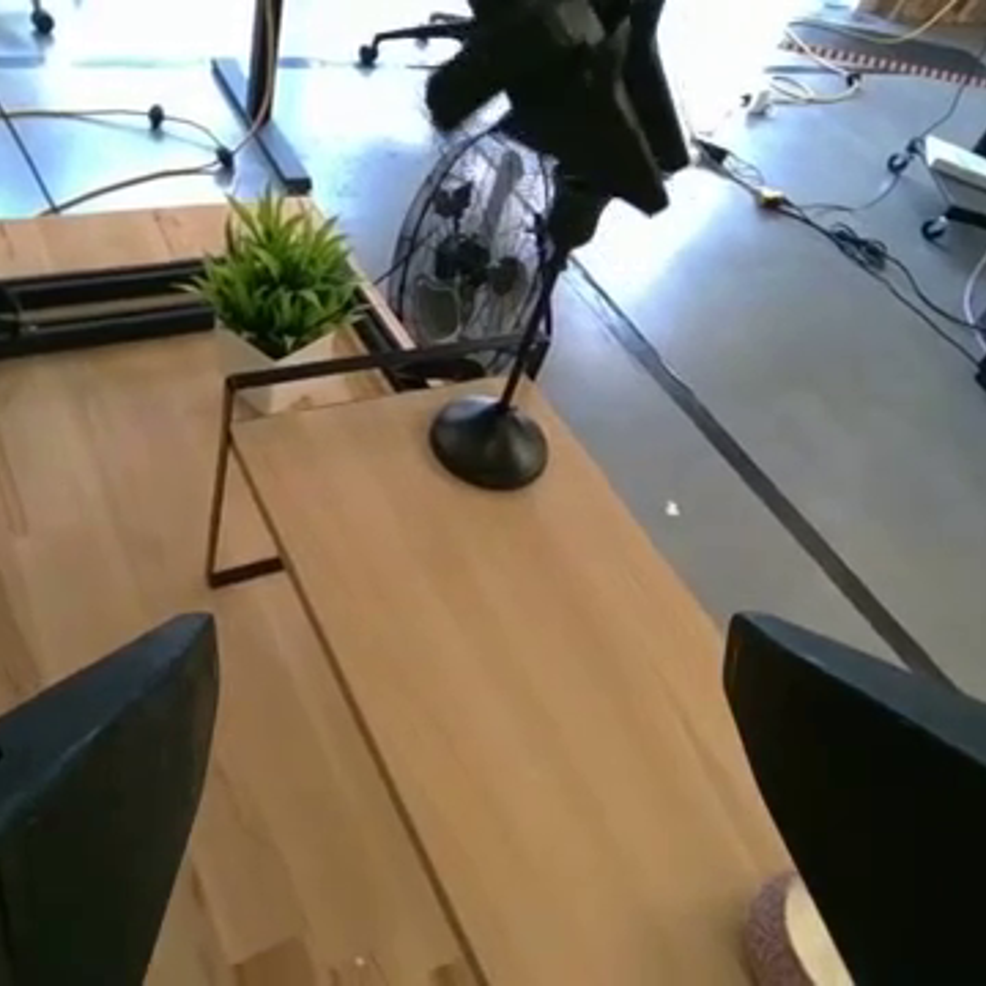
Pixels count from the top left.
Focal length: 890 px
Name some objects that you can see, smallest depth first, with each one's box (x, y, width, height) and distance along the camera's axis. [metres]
- black round stand: [430, 394, 118, 96], 0.495 m
- green potted plant: [189, 194, 170, 220], 0.618 m
- black fan: [389, 129, 164, 216], 1.805 m

